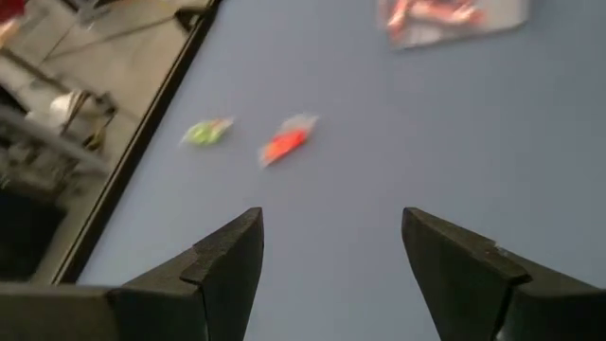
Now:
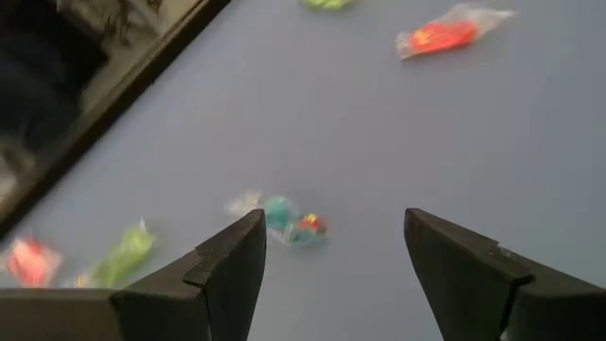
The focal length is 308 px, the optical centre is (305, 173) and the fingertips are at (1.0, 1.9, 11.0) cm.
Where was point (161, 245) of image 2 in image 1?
out of view
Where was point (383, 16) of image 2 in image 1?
[247, 138]
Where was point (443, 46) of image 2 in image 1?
[286, 151]
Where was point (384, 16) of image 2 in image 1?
[247, 138]
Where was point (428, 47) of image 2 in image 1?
[279, 153]
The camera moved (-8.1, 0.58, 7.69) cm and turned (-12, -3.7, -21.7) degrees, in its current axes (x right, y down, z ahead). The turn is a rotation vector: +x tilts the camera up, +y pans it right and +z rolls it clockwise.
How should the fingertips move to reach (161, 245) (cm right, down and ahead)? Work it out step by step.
In image 1: out of view, so can't triangulate
Depth by eye ≈ 22.8 cm
Right of the camera = (x - centre x) × depth / focal length = (161 - 305) × 22.8 / 308 = -10.7 cm
Down from the camera = (y - centre y) × depth / focal length = (245 - 173) × 22.8 / 308 = 5.3 cm
From the fingertips = (right, down, depth) - fingertips = (-10.7, 5.3, 22.8) - (1.0, 1.9, 11.0) = (-11.7, 3.4, 11.8) cm
Between the fingers? no
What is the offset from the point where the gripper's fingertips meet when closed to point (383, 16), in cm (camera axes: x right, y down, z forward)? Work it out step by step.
In image 1: (247, 138)
Lens distortion: small
With the camera's turn undone = (247, 138) rotated by (12, 3.7, 21.7) degrees = (295, 56)
Shift in x = 295 - 383 = -88 px
Pixels from centre = 295 - 305 = -10 px
Depth = (focal length × move right - pixels from centre × move ahead) / shift = (308 × (-8.1) - (-10) × 7.69) / (-88) = (-2494.8 - (-76.9)) / (-88) = -2417.9 / (-88) = 27.5 cm
Right of the camera = (x - centre x) × depth / focal length = (383 - 305) × 27.5 / 308 = 7.0 cm
Down from the camera = (y - centre y) × depth / focal length = (16 - 173) × 27.5 / 308 = -14.0 cm
From the fingertips = (right, down, depth) - fingertips = (7.0, -14.0, 27.5) - (1.0, 1.9, 11.0) = (6.0, -15.9, 16.5) cm
Between the fingers? no
